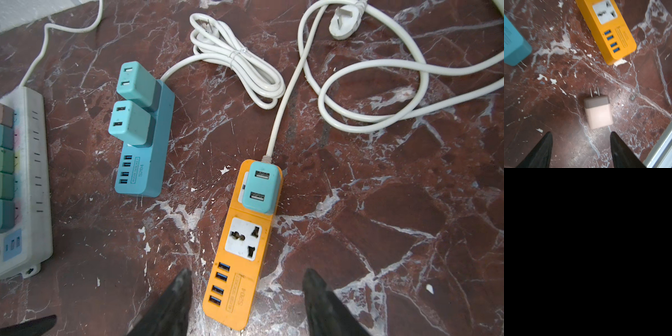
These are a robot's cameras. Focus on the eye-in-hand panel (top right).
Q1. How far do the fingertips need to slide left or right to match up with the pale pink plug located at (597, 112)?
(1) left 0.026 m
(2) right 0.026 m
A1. 2

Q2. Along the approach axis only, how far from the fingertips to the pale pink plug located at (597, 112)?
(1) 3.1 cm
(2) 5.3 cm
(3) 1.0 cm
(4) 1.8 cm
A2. 2

